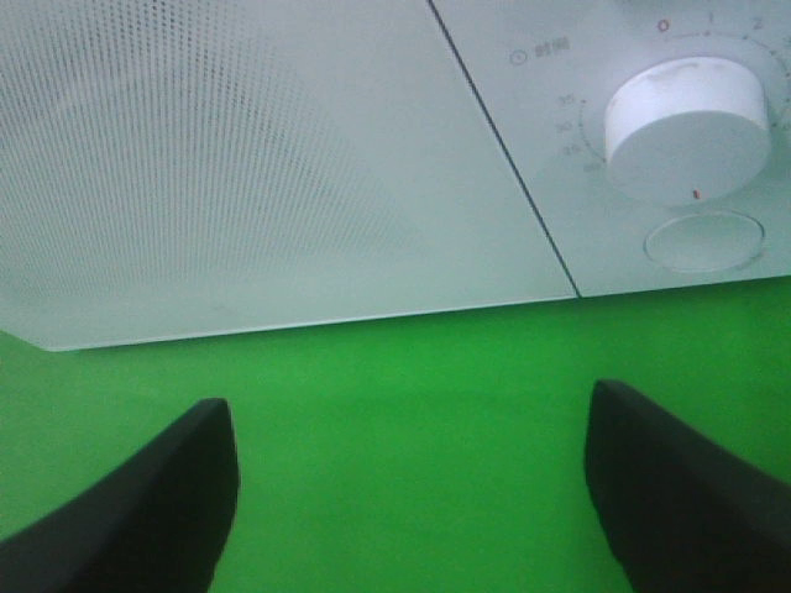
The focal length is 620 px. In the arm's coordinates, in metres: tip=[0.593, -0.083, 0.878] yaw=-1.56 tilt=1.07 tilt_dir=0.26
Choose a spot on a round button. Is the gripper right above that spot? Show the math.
Round button: pixel (705, 242)
Where the gripper would land: (543, 575)
Offset right in the picture ≈ 0.078 m
Offset up in the picture ≈ 0.082 m
Picture right, in the arm's axes = (cos(yaw), sin(yaw)) = (cos(-1.56), sin(-1.56)) = (0.011, -1.000)
Picture up, in the arm's axes = (-sin(yaw), cos(yaw)) = (1.000, 0.011)
Move = offset right × picture right + offset up × picture up = 0.078 × (0.011, -1.000) + 0.082 × (1.000, 0.011) = (0.083, -0.077) m
New position = tip + move = (0.593, -0.083) + (0.083, -0.077) = (0.676, -0.160) m
Distance to move = √(0.083² + (-0.077)²) = 0.113 m
Lined up (within 0.02 m)? 0.113 ≥ 0.02, so no
